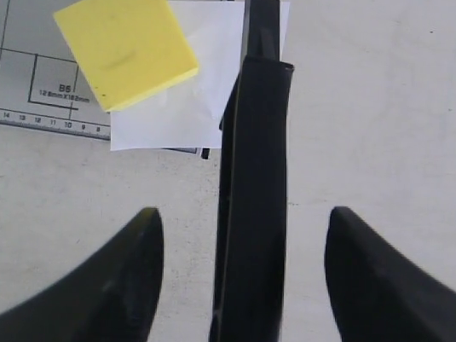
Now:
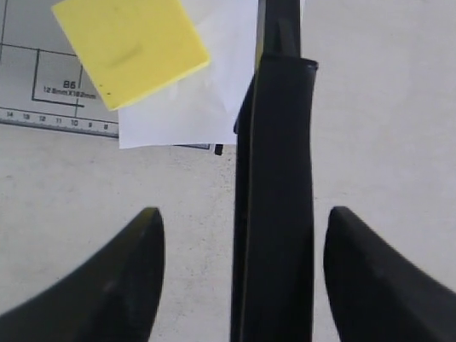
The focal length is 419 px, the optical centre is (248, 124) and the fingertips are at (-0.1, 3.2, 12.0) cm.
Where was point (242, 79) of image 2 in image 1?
[227, 86]
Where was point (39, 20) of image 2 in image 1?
[38, 26]
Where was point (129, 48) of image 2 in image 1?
[124, 53]
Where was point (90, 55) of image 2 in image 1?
[87, 58]
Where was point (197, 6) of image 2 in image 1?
[188, 18]
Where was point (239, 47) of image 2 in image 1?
[226, 58]
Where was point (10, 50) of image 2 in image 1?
[9, 55]
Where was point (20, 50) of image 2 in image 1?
[19, 55]
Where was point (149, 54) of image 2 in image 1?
[143, 60]
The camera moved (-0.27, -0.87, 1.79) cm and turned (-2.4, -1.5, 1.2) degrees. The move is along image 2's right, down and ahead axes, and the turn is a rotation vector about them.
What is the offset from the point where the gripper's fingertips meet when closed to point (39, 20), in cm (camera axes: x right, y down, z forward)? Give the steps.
Same point in image 1: (38, 26)
Lens distortion: small
Without the rotation = (38, 26) rotated by (2.4, 1.5, -1.2) degrees = (47, 13)
Disparity in x = 47 - 39 = 8 px, too small to triangulate
Estimated depth ≈ 27.3 cm
Right of the camera ≈ -13.4 cm
Down from the camera ≈ -6.7 cm
Offset = (right, down, depth) - fingertips = (-13.4, -6.7, 27.3) - (-0.1, 3.2, 12.0) = (-13.3, -9.9, 15.3) cm
If I closed now, would that point be between the fingertips? no
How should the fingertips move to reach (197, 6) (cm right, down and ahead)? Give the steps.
Same point in image 1: (188, 18)
Lens distortion: small
Without the rotation = (188, 18) rotated by (2.4, 1.5, -1.2) degrees = (196, 1)
Disparity in y = 1 - 6 = -5 px, too small to triangulate
Estimated depth ≈ 27.8 cm
Right of the camera = (x - centre x) · depth / focal length = (197 - 248) · 27.8 / 419 = -3.4 cm
Down from the camera = (y - centre y) · depth / focal length = (6 - 124) · 27.8 / 419 = -7.8 cm
Offset = (right, down, depth) - fingertips = (-3.4, -7.8, 27.8) - (-0.1, 3.2, 12.0) = (-3.3, -11.0, 15.8) cm
If I closed now, would that point be between the fingertips? no
